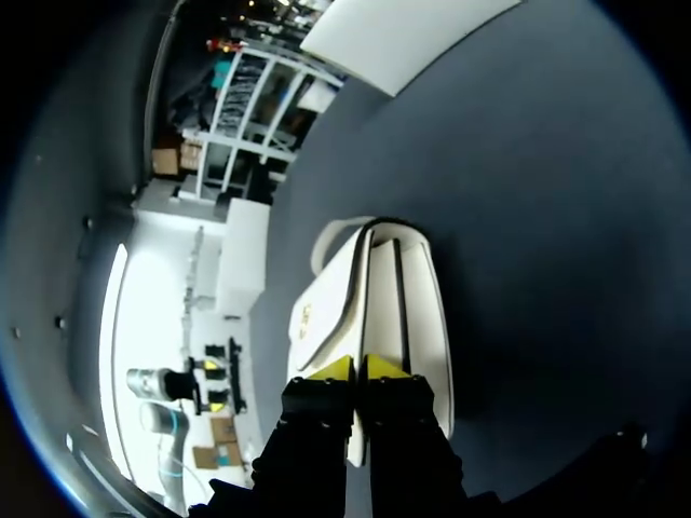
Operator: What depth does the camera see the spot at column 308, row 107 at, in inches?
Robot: About 76.2 inches.
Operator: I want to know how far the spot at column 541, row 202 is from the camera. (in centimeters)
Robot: About 10.5 centimeters.
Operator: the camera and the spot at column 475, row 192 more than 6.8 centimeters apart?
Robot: Yes.
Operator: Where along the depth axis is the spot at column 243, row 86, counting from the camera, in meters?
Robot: About 1.565 meters.
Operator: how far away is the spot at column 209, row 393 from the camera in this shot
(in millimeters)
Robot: About 1741 millimeters.
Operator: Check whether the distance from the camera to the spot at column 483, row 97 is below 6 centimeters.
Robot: No.
